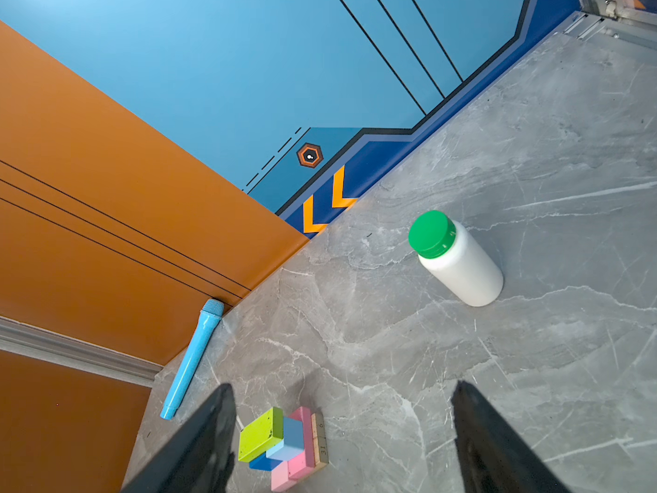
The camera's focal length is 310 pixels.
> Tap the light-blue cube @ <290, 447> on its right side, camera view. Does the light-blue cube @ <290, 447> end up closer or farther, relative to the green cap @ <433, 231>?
Farther.
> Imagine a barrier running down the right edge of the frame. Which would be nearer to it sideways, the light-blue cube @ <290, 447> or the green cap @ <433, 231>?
The green cap.
